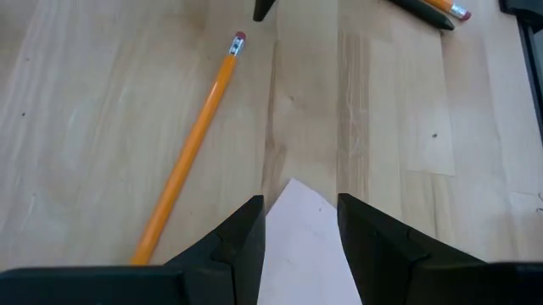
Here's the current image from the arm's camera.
Input: Suppose each object is pasted where the other one was. Is the orange pencil at (x=180, y=173) now to the left or right of the black pen at (x=434, y=20)?
A. left
B. right
Output: B
Input: If a tool must reach the black pen at (x=434, y=20) from the side not facing the orange pencil at (x=180, y=173), is that left or right, from the camera's view?
A. right
B. left
Output: A
Input: Which of the orange pencil at (x=180, y=173) or the black pen at (x=434, y=20) could a straight wire from the camera reach only using the longer length?
A. the black pen
B. the orange pencil
Output: A
